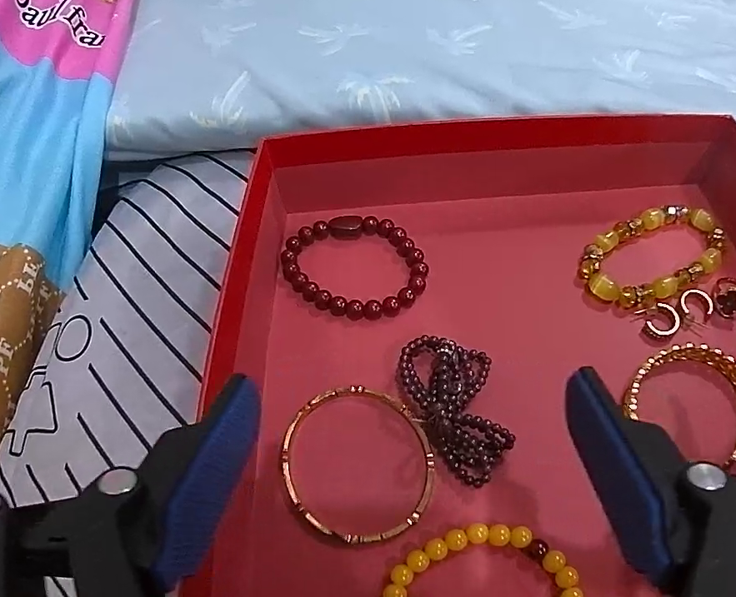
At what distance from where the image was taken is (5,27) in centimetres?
27.2

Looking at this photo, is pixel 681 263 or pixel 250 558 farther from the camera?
pixel 681 263

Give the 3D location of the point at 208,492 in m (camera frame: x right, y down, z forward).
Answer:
(-0.029, 0.035, 0.085)

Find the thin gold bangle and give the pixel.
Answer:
(359, 465)

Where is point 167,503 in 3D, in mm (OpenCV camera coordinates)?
(-32, 33, 73)

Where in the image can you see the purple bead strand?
[455,406]

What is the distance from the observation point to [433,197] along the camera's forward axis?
0.811 ft

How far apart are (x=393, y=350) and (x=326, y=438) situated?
0.150 feet

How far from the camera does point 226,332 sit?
17.0cm

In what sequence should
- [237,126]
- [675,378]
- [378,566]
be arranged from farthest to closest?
[237,126] → [675,378] → [378,566]

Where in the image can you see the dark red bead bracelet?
(355, 269)

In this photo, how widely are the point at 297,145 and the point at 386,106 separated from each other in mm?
56

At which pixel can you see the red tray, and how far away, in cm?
(643, 148), 22.0 cm

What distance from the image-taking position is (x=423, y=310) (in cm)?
21.7

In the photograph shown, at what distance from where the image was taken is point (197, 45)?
1.006 ft

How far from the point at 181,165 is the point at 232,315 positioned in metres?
0.162

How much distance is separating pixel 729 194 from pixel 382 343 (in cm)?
19.1

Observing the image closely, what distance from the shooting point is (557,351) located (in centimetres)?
19.7

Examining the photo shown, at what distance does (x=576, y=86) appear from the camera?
0.246 m

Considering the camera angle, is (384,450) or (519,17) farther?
(519,17)

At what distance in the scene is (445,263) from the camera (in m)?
0.229
